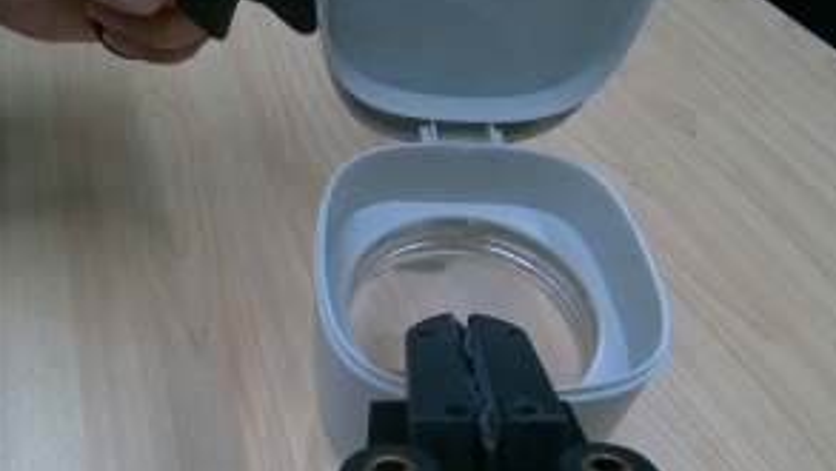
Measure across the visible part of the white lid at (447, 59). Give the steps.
Real size ≈ 7.5 cm
Edge pixels: (326, 59), (617, 59)
Size in pixels = 617 - 326 = 291 px
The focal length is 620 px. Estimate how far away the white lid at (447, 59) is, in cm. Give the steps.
Distance = focal length * real size / size in pixels = 620 * 7.5 / 291 = 16.0 cm
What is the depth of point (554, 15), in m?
0.155
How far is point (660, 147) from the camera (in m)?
0.350
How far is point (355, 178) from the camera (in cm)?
16.0
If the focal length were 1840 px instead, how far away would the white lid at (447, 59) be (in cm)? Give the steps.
Distance = focal length * real size / size in pixels = 1840 * 7.5 / 291 = 47.4 cm
